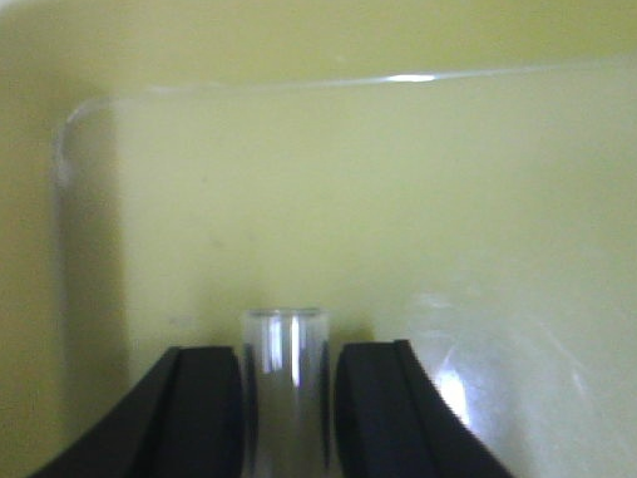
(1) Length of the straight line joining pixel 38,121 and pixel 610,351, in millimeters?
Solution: Approximately 139 mm
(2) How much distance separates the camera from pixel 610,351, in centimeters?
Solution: Approximately 14.8 cm
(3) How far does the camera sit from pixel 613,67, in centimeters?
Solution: Approximately 15.6 cm
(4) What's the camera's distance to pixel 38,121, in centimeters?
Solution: Approximately 13.2 cm
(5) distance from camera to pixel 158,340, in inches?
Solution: Approximately 5.5 in
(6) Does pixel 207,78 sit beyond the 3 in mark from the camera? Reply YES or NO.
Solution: YES
